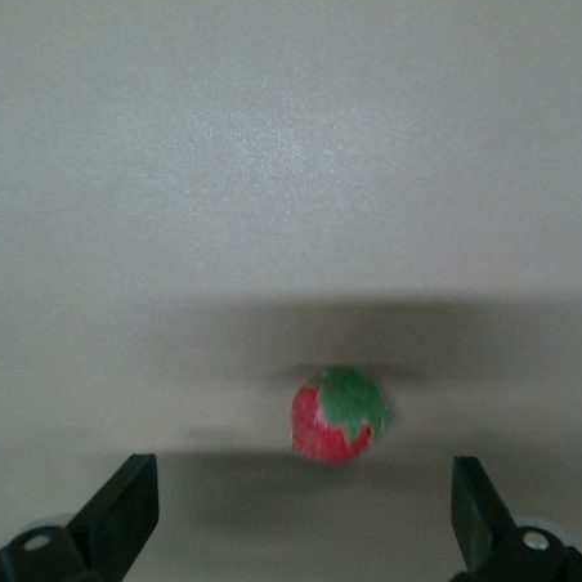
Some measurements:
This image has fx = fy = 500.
Prompt: Let's figure out how wide the strawberry is. Reply in plain English.
Response: I'd put it at 3.4 centimetres.

Prompt: How far does the strawberry lie from the point of view of this shot? Reply in plain English.
Response: Estimated at 15.9 centimetres.

